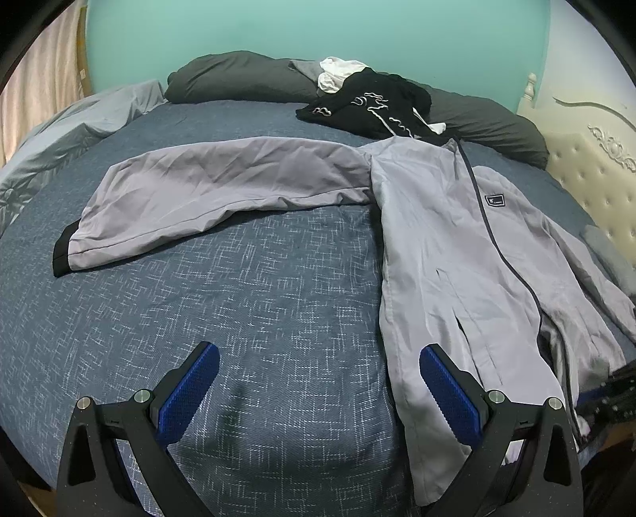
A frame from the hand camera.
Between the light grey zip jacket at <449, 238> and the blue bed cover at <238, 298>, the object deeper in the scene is the light grey zip jacket.
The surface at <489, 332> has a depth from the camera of 19.1 centimeters.
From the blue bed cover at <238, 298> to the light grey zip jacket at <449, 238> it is 25.4 centimeters.
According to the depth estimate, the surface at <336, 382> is 16.5 centimeters from the camera.
